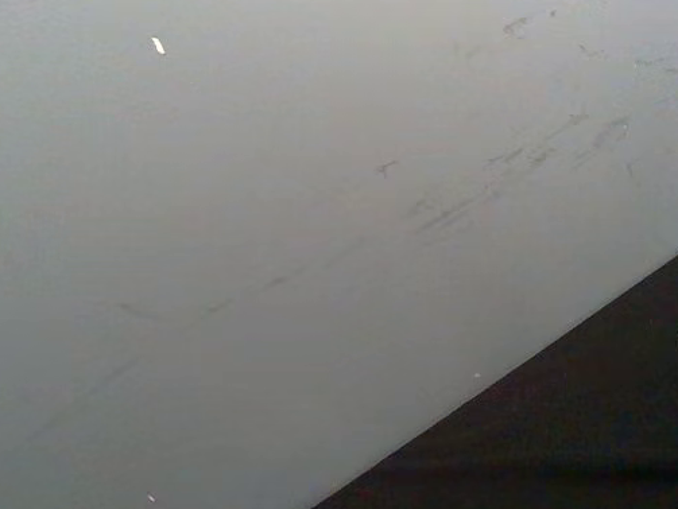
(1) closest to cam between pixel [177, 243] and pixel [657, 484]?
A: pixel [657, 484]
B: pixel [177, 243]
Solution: A
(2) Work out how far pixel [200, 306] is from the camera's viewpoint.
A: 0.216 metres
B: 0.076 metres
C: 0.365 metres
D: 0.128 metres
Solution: C
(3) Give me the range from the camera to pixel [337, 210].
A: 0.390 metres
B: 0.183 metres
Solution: A
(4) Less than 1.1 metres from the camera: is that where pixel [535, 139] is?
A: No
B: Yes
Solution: B
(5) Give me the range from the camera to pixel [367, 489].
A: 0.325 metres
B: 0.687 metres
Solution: A
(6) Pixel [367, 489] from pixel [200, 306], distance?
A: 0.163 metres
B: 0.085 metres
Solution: A
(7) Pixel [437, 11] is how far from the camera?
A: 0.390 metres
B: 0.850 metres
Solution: A
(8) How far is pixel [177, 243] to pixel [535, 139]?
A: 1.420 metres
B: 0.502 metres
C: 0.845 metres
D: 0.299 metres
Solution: D
